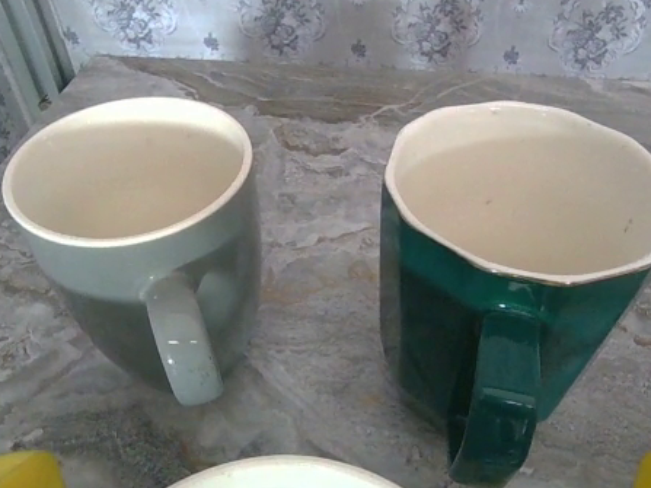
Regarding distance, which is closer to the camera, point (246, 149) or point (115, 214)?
point (246, 149)

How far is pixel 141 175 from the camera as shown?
0.224m

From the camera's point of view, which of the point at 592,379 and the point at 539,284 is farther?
the point at 592,379

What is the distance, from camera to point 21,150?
7.65 inches

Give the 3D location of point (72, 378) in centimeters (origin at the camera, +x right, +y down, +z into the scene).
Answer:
(-11.2, 5.9, 25.1)

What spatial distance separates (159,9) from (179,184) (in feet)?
0.914

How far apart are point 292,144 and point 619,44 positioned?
25.6 centimetres

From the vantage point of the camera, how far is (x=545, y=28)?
16.55 inches

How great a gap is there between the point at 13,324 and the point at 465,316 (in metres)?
0.223

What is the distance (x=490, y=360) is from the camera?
0.138 metres

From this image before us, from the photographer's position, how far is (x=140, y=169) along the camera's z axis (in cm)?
22.3

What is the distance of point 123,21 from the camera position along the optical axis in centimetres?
45.5

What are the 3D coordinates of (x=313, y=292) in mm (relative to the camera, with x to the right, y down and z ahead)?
(-6, 24, 286)

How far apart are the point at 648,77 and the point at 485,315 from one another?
0.383m

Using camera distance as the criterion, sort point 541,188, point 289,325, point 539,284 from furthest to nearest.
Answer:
1. point 289,325
2. point 541,188
3. point 539,284

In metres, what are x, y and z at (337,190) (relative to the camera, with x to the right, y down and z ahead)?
(0.007, -0.032, 0.344)

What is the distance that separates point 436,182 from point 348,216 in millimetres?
139

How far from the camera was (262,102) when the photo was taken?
1.377ft

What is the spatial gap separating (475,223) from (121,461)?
0.537ft

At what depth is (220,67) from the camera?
0.458 meters

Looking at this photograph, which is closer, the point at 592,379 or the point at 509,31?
the point at 592,379

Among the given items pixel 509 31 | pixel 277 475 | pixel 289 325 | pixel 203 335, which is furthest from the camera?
pixel 509 31

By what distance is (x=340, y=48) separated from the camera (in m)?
0.450
